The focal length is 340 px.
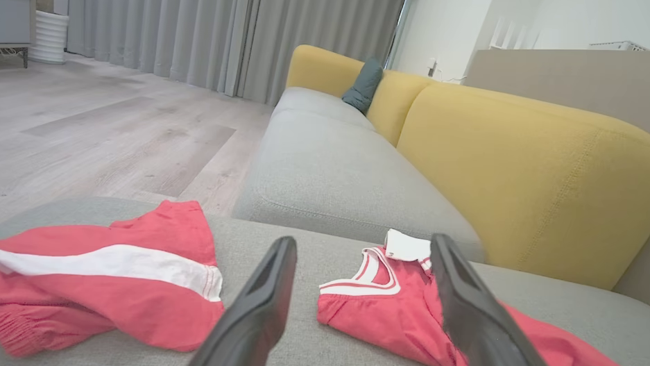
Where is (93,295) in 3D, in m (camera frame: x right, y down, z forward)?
(-0.160, 0.078, 0.241)

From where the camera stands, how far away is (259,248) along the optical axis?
16.44 inches

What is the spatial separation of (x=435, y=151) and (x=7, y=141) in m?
1.62

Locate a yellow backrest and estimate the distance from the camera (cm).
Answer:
(540, 181), 68.0 cm

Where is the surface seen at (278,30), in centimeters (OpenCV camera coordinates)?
(-44.4, -149.4, 353.4)

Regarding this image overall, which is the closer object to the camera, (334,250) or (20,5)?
(334,250)

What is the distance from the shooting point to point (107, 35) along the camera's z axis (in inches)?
136.57

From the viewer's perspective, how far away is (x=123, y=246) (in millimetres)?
289

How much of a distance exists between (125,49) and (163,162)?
2550 millimetres

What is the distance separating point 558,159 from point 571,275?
0.26 metres

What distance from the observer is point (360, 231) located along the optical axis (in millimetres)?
668

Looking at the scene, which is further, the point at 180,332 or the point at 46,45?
the point at 46,45

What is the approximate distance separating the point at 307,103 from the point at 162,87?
68.86 inches

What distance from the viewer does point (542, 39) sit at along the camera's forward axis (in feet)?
5.42

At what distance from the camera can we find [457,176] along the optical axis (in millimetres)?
1029

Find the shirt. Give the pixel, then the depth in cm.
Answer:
[403,312], 30.7 cm

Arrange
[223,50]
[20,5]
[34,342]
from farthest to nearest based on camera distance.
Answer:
[223,50], [20,5], [34,342]

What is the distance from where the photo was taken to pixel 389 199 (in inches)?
29.72

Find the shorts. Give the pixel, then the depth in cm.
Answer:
(91, 285), 24.7 cm

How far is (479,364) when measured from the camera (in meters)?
0.07
